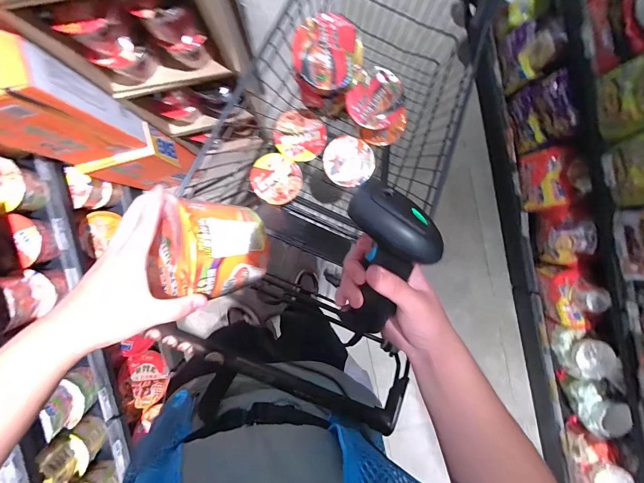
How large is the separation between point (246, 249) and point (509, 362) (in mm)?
1462

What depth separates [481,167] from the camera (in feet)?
4.42

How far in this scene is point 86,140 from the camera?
0.81 metres

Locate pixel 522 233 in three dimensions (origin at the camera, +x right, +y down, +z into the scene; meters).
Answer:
(0.793, -0.033, 1.256)

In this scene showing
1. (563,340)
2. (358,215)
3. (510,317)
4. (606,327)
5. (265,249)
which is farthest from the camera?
(510,317)

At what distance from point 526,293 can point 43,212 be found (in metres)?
1.73

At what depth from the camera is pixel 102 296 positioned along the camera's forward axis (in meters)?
0.30

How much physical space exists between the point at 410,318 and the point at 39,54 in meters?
0.78

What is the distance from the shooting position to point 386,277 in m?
0.28

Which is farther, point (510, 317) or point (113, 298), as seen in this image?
point (510, 317)

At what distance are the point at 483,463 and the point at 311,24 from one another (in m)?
0.73

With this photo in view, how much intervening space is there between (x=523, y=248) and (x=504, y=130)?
470 mm

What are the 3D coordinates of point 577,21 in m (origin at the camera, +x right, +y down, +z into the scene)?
(0.741, -0.638, 0.918)

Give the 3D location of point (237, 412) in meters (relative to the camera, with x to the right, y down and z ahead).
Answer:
(-0.110, 0.222, 0.412)

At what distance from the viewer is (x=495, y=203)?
1340mm

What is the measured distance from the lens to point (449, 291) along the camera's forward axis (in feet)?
5.19

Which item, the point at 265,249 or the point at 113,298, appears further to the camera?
the point at 265,249

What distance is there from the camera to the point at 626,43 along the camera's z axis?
31.92 inches

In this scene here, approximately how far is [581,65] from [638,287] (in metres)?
0.66

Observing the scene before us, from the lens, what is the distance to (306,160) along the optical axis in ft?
2.83

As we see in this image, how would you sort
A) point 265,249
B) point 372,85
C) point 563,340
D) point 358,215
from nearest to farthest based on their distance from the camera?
1. point 358,215
2. point 265,249
3. point 372,85
4. point 563,340

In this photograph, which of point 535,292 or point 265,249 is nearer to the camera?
point 265,249

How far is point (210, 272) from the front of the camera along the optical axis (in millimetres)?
330
